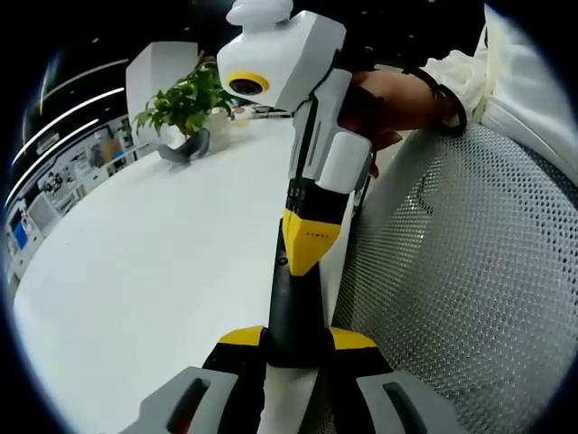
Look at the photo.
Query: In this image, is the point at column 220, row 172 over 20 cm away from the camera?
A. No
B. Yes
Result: B
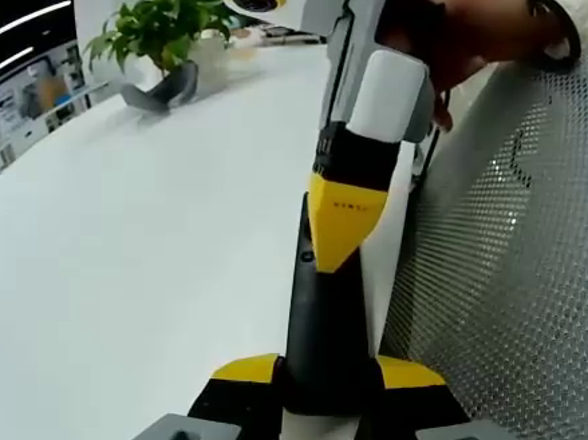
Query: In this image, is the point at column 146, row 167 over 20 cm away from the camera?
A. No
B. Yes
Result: B
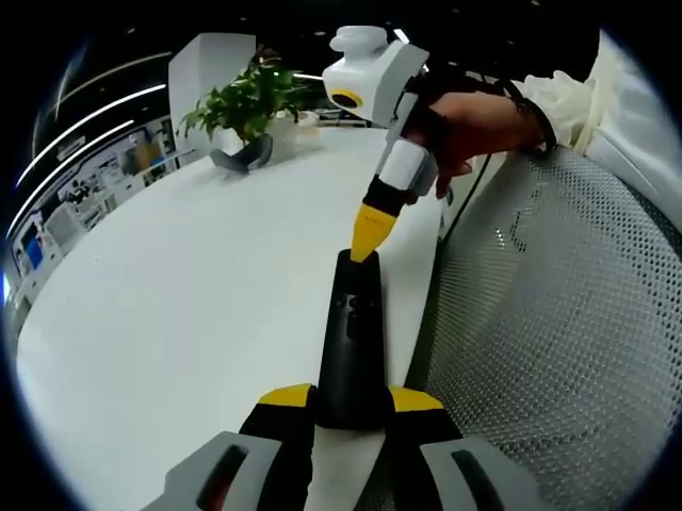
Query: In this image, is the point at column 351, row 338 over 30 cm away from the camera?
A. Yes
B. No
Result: B
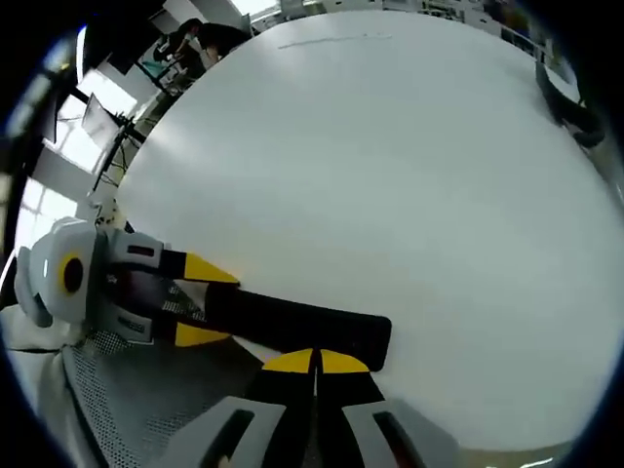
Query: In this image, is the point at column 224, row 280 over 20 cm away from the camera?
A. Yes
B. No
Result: B
